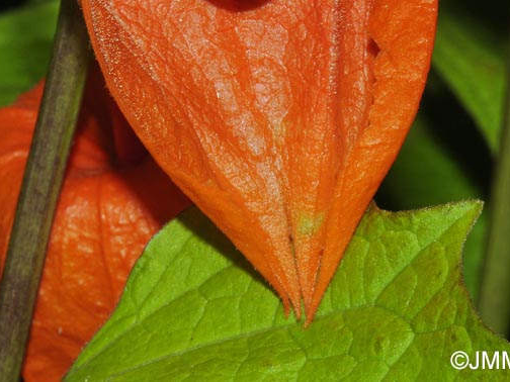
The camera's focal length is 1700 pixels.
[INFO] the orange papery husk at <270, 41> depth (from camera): 0.19 m
